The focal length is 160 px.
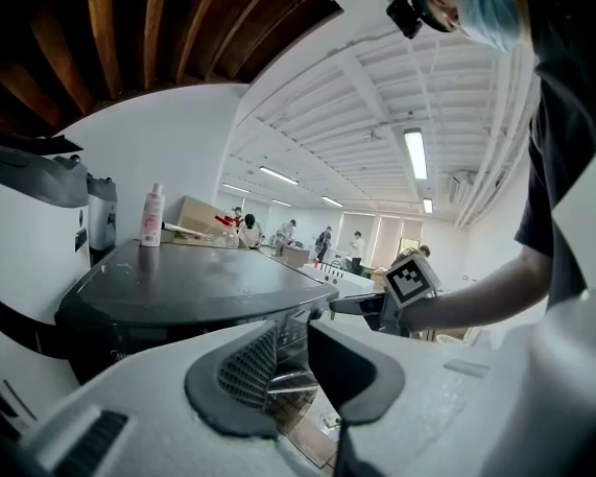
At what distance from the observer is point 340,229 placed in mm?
4838

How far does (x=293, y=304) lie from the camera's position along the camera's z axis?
1.003 ft

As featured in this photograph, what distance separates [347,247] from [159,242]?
4.694 meters

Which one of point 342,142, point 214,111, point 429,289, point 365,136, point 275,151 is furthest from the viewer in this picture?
point 275,151

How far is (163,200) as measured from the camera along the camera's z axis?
1.498 ft

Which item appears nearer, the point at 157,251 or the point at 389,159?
the point at 157,251

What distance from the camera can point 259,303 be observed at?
279mm

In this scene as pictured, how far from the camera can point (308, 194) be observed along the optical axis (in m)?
5.136

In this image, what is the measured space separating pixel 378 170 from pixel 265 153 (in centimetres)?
250.1

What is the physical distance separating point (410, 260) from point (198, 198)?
5.566 ft

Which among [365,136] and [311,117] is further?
[311,117]

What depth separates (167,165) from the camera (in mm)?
1091

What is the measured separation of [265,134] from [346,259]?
3.832m

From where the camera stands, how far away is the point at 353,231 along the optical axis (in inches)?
184.15

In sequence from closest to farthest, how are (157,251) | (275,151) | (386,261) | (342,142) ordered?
1. (157,251)
2. (342,142)
3. (275,151)
4. (386,261)

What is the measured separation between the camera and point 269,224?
589.6 centimetres

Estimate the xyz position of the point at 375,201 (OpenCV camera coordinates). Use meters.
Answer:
(2.353, -1.128, 4.508)

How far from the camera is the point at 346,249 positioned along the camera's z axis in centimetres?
471.4

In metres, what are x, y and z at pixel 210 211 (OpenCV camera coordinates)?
(-0.851, -0.270, 1.411)

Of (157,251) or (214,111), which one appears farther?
(214,111)

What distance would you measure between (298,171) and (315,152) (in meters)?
1.178

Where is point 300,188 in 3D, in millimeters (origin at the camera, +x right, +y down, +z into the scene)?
(69, -1637, 5027)

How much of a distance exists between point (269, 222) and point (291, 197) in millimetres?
1339
